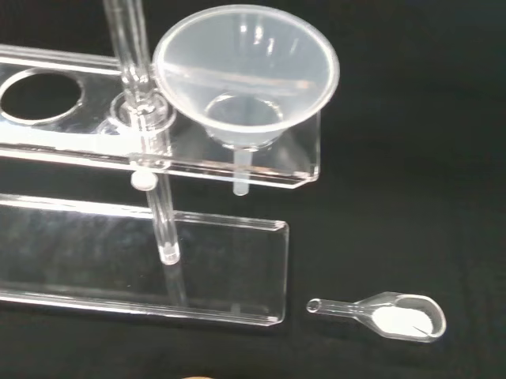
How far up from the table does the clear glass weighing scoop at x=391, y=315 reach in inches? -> Its top is 0.9 inches up.
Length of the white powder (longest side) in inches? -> It's 1.8 inches long.
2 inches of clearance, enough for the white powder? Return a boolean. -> true
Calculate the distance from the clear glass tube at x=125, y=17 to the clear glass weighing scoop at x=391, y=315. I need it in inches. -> Around 11.6 inches.
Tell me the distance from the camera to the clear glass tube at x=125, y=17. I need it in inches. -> Maybe 8.9 inches.
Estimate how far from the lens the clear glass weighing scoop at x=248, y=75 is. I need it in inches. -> The depth is 10.7 inches.
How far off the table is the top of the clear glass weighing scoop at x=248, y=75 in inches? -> Its top is 8.7 inches up.
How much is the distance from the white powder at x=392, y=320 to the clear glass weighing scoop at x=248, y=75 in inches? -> It comes to 9.2 inches.
